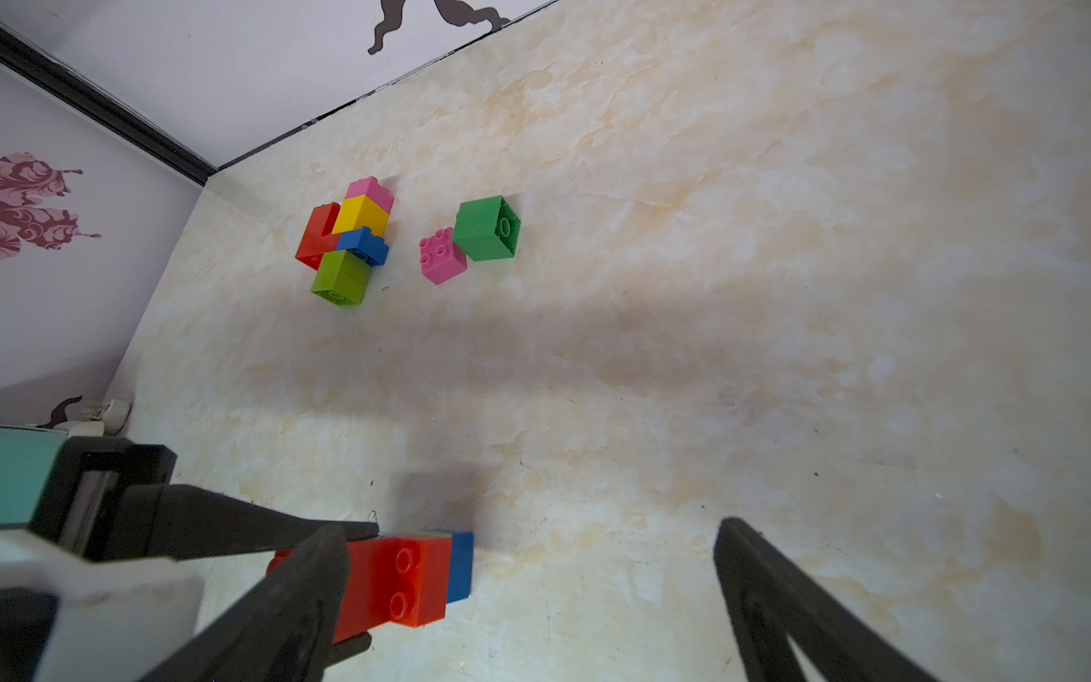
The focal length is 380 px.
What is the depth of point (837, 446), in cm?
17.2
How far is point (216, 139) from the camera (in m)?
0.667
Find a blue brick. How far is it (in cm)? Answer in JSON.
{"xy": [461, 566], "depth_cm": 22.0}
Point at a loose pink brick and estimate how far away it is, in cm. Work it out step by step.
Position in the image: (441, 254)
Endpoints: (430, 237), (450, 278)
Size in the image = √((450 - 430)² + (278 - 237)²) = 46 px
True size ≈ 3.6 cm
Distance from the camera = focal length · true size / size in the image = 380 · 3.6 / 46 = 29.7 cm
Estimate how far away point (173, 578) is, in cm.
7.4
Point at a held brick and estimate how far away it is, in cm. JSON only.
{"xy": [402, 581], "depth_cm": 17.7}
